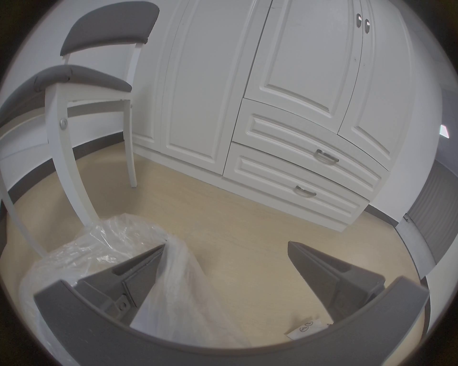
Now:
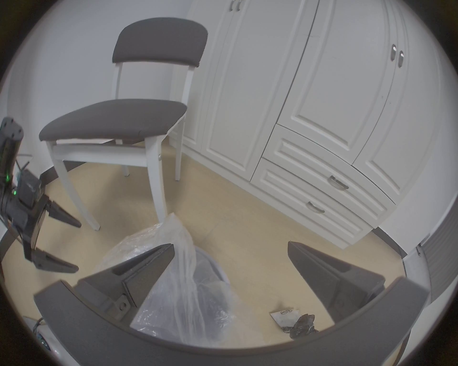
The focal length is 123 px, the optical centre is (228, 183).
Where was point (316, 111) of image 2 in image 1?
[288, 78]
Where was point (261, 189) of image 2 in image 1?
[237, 183]
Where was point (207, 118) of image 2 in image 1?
[163, 108]
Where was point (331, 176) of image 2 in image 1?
[318, 150]
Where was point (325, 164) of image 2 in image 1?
[308, 136]
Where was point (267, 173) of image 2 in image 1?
[241, 161]
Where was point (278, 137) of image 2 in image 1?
[248, 113]
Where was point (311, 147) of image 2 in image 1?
[288, 119]
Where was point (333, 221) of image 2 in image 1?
[327, 203]
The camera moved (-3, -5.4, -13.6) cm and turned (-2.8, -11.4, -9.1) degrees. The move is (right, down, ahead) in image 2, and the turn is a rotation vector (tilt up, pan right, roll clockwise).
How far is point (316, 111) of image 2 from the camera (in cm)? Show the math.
Same point in image 1: (288, 78)
Lens distortion: too large to triangulate
Depth: about 39.9 cm
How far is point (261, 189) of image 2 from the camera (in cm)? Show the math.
Same point in image 1: (237, 183)
Lens distortion: small
Corrected for the turn = (237, 183) rotated by (2.8, 11.4, 9.1) degrees = (263, 180)
Parallax in y = 180 - 189 = -9 px, too small to triangulate
Depth: about 73.4 cm
